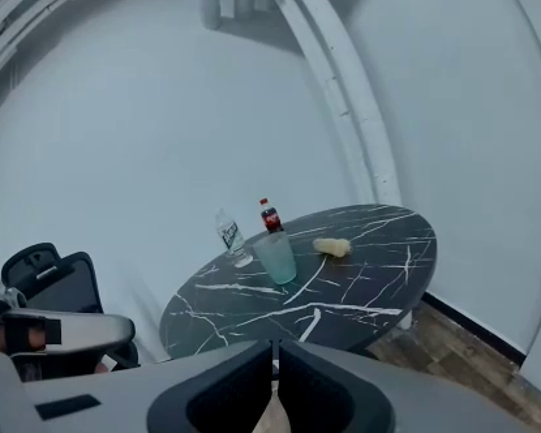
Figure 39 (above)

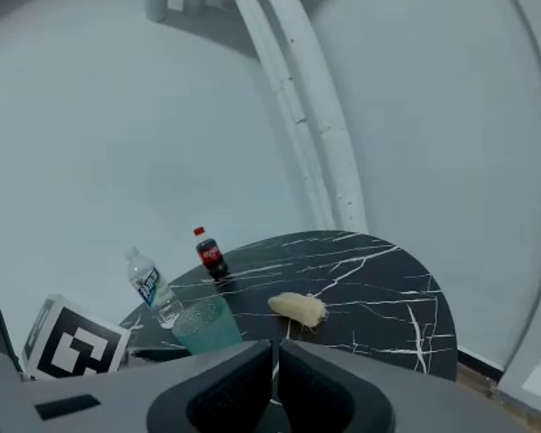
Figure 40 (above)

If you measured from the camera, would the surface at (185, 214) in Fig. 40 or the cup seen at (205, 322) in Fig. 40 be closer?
the cup seen at (205, 322) in Fig. 40
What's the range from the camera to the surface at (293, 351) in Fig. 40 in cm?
8.6 centimetres
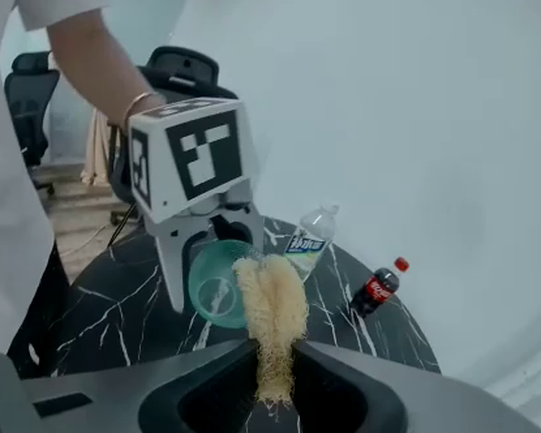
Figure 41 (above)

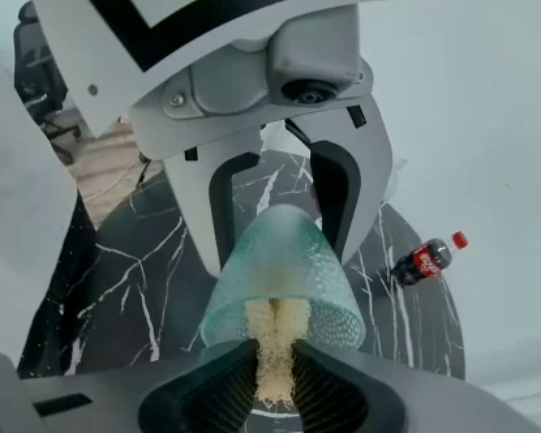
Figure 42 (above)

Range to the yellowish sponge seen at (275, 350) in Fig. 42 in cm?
7.9 centimetres
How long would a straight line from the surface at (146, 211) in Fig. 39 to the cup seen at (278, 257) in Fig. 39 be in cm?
97.2 centimetres
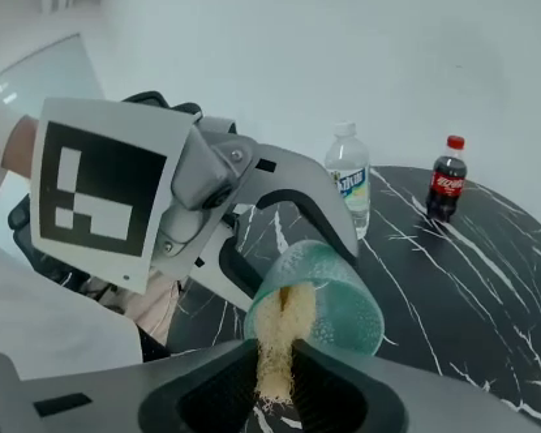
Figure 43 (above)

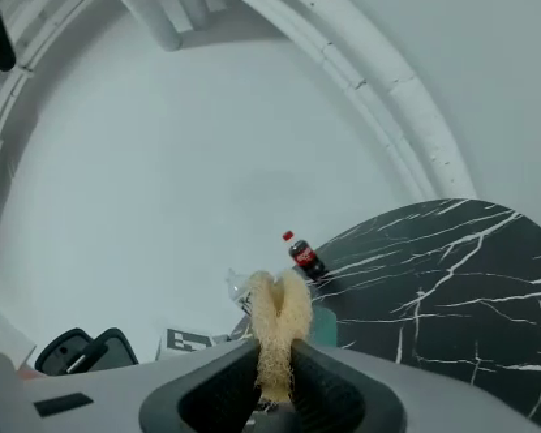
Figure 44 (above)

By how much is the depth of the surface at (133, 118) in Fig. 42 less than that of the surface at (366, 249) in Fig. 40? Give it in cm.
33.4 centimetres
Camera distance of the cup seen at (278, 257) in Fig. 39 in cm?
39.1 centimetres
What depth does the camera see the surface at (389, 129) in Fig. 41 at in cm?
66.4 centimetres
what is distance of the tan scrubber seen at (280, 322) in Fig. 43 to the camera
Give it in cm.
10.4 centimetres
